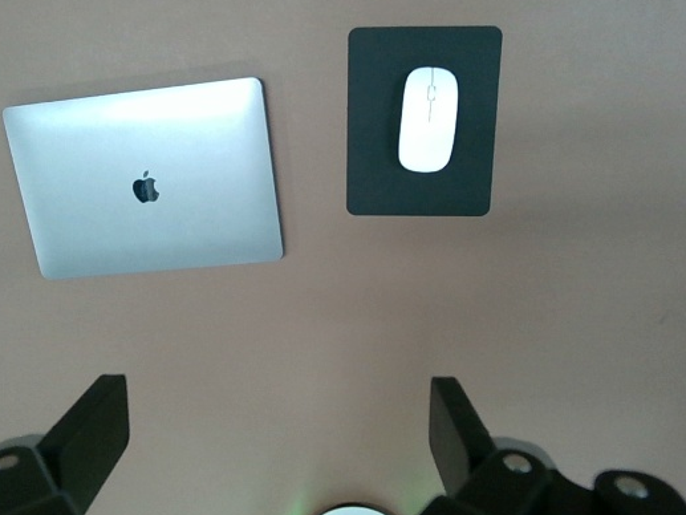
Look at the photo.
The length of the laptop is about 30.4 cm.
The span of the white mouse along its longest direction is 11.1 cm.
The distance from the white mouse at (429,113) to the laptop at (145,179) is 33.0 cm.
